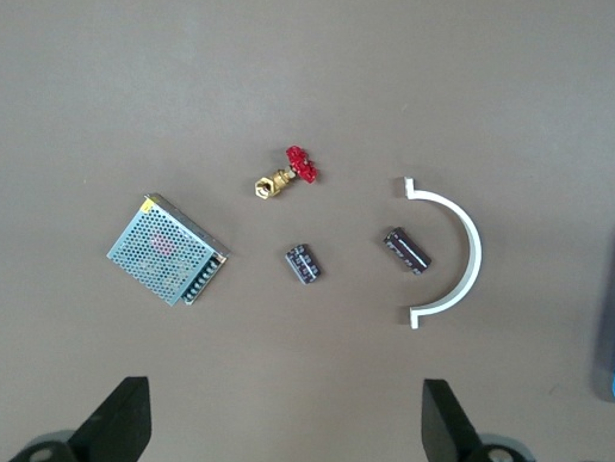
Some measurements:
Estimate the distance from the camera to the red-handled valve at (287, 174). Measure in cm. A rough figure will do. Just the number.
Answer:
58
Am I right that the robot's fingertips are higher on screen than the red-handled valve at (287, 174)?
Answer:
no
